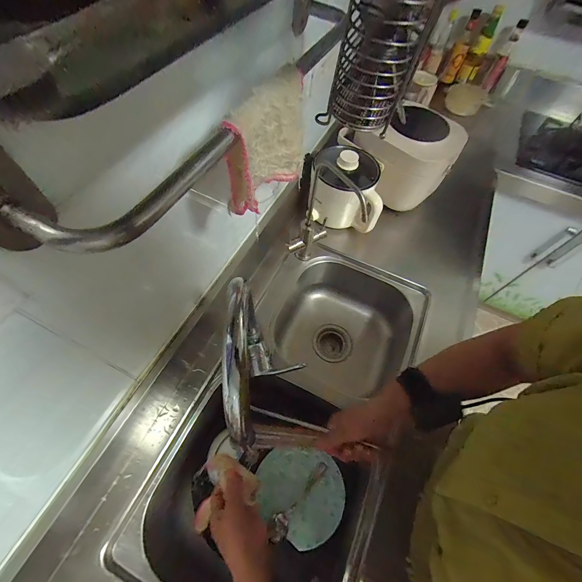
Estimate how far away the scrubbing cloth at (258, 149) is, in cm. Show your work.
Edges: (294, 65), (235, 214)
True span ≈ 17.4 cm
Span in the image = √((294 − 235)² + (214 − 65)²) = 160 px
Focal length ≈ 290 px
Depth = focal length × true span / span in the image = 290 × 17.4 / 160 = 31.5 cm
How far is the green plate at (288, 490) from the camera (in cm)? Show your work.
Edges: (299, 448), (299, 551)
True span ≈ 20.2 cm
Span in the image = 551 − 448 = 103 px
Depth = focal length × true span / span in the image = 290 × 20.2 / 103 = 56.9 cm
